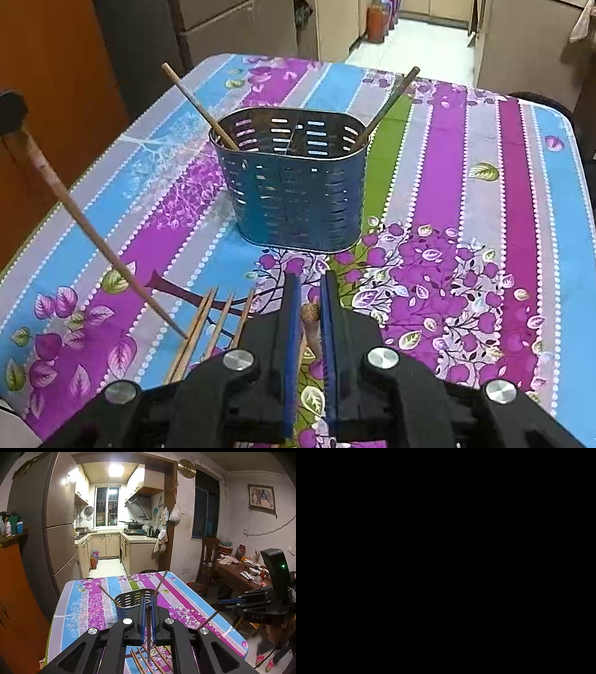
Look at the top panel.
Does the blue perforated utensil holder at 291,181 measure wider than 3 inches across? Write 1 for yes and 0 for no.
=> 1
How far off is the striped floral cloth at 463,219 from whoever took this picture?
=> 45.1 centimeters
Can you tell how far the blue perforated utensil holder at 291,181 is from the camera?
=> 35.5 centimeters
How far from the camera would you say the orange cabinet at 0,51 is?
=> 62.9 centimeters
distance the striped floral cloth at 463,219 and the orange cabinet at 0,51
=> 102.0 centimeters
